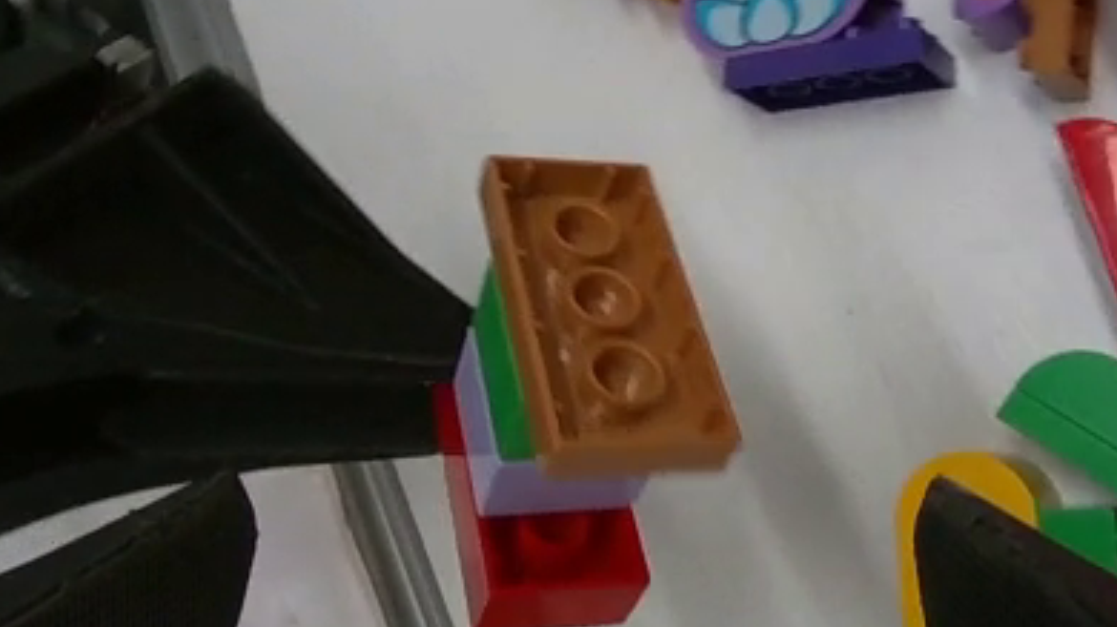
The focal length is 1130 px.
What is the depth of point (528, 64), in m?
0.431
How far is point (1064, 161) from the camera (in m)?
0.321
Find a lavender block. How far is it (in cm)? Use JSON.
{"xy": [886, 61], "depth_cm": 32.0}
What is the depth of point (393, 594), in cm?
45.3
